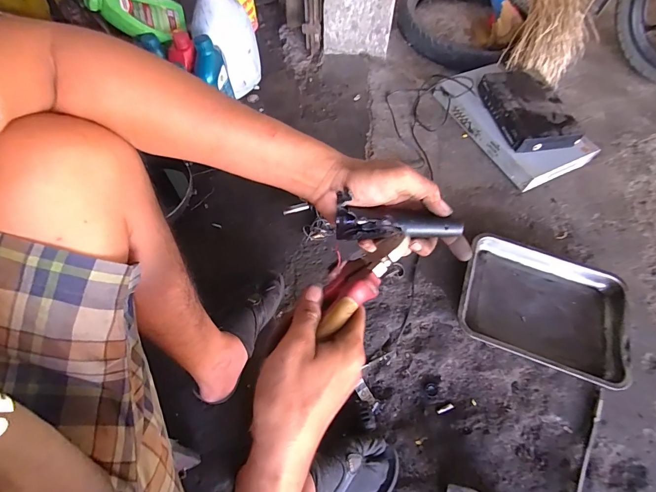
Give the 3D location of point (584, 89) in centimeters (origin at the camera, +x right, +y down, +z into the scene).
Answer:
(86.3, -52.6, 117.9)

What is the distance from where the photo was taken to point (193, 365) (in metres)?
0.550

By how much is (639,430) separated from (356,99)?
1037 mm

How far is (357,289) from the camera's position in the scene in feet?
1.022

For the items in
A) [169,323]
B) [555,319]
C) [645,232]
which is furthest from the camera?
[645,232]

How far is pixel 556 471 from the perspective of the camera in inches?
25.47

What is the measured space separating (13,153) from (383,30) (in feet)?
3.712

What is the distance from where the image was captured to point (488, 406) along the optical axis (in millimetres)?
707

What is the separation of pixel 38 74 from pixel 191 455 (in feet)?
1.947

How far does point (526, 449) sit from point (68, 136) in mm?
847

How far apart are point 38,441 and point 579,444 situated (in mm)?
841

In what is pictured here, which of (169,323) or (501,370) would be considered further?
(501,370)

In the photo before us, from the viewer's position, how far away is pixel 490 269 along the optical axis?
2.753ft

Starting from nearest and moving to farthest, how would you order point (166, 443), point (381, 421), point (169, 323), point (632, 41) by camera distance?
point (166, 443), point (169, 323), point (381, 421), point (632, 41)

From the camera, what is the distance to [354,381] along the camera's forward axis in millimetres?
287

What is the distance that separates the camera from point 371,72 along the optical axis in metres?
1.148

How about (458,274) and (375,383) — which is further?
(458,274)

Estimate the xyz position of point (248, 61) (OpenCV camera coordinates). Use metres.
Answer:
(-0.243, -0.566, 1.075)

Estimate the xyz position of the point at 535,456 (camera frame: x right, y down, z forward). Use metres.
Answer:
(0.391, 0.396, 0.659)

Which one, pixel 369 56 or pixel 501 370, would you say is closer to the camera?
pixel 501 370

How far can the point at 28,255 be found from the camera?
272 millimetres

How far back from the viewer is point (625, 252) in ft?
2.864

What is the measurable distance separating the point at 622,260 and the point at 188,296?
99.2cm
